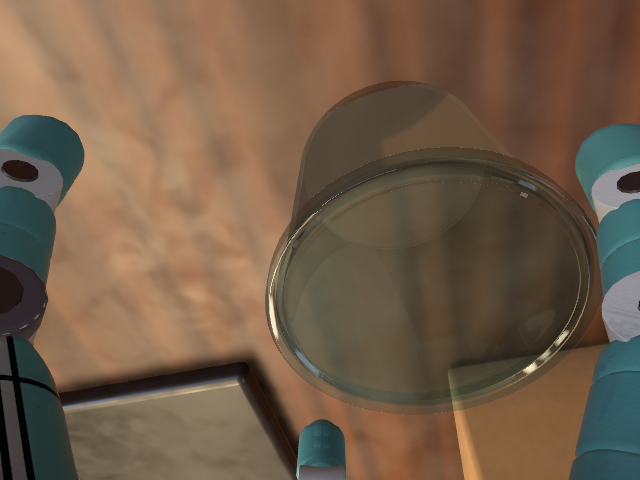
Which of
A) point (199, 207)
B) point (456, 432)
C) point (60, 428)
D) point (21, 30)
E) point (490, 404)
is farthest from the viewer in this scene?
point (456, 432)

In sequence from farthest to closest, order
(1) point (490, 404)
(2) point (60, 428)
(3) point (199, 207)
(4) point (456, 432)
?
1. (4) point (456, 432)
2. (1) point (490, 404)
3. (3) point (199, 207)
4. (2) point (60, 428)

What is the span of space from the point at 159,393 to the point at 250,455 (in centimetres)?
8.7

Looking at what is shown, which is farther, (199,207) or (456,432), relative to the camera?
(456,432)

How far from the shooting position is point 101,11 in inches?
7.37

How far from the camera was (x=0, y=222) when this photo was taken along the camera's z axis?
0.070 meters

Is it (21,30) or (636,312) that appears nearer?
(636,312)

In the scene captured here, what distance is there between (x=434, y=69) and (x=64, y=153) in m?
0.158

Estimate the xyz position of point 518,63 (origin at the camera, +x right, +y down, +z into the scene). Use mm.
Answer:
(85, -76, 196)

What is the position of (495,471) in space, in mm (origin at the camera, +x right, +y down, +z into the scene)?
(93, 122, 241)

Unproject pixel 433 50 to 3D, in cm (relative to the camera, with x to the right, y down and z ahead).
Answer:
(4.8, -8.1, 19.4)

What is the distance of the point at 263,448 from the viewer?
0.329 m

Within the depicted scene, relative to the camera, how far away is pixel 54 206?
0.084 metres

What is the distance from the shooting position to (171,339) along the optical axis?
29.3 cm

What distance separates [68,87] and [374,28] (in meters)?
0.138

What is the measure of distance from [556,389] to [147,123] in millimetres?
269

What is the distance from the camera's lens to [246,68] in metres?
0.199

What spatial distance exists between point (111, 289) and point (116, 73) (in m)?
0.129

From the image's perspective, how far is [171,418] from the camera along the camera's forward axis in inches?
12.22

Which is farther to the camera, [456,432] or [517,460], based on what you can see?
[456,432]

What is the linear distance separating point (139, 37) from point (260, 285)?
14.1 centimetres

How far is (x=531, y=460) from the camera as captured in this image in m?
0.241

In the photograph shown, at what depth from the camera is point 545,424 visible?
254 mm
